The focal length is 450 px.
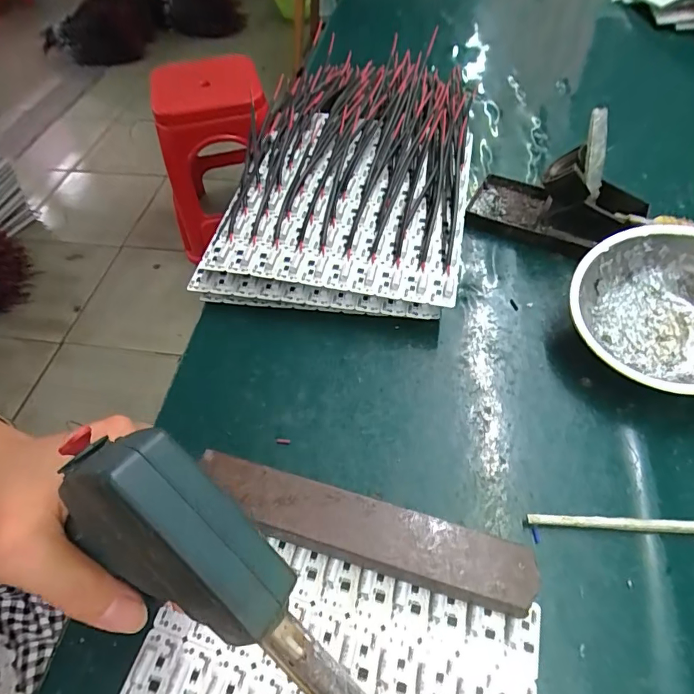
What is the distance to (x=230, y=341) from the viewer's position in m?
0.348

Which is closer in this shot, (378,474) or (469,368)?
(378,474)

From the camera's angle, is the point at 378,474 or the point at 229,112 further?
the point at 229,112

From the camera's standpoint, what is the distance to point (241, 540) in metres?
0.158

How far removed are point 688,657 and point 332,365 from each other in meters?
0.258

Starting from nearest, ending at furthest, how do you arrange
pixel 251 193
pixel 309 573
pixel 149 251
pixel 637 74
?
1. pixel 309 573
2. pixel 251 193
3. pixel 637 74
4. pixel 149 251

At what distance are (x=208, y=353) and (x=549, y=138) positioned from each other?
1.438ft

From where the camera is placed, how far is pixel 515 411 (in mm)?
309

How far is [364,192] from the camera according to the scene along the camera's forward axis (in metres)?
0.398

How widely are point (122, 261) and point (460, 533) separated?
1.330m

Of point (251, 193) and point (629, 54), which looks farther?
point (629, 54)

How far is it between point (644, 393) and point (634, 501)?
0.078m

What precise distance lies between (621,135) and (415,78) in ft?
0.768

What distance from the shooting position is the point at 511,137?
1.696 ft

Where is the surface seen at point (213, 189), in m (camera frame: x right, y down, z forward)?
(-0.441, -0.520, 1.470)

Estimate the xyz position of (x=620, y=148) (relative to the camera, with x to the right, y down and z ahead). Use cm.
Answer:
(29.4, -21.4, 48.0)

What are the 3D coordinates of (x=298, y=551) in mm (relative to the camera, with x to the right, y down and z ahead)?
(-28, 117, 256)

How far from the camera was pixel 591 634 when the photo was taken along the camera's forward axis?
9.25 inches

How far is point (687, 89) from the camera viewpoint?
511mm

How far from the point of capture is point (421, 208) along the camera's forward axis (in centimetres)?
38.5

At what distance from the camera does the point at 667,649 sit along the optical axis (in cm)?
22.9

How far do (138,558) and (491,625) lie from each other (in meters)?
0.185

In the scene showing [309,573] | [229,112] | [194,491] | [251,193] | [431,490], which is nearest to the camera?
[194,491]
